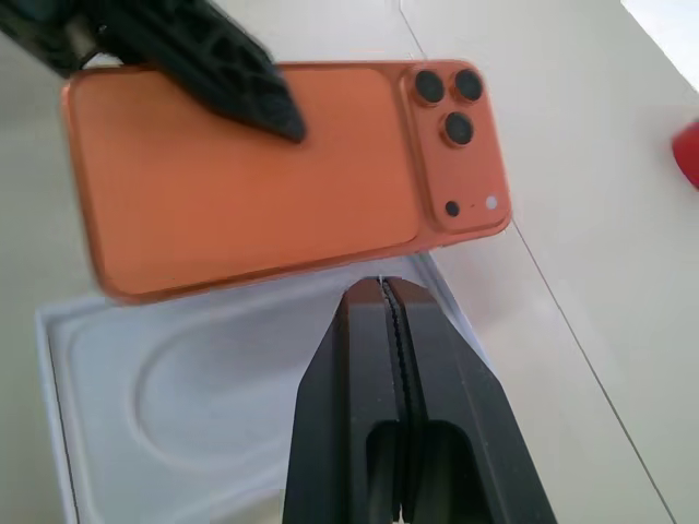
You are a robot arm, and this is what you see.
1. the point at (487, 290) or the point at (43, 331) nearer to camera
the point at (43, 331)
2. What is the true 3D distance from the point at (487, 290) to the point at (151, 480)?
about 0.196m
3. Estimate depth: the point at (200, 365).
about 0.181m
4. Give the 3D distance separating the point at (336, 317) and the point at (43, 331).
about 0.149m
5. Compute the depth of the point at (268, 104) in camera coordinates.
about 0.143m
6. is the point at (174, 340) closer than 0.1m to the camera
no
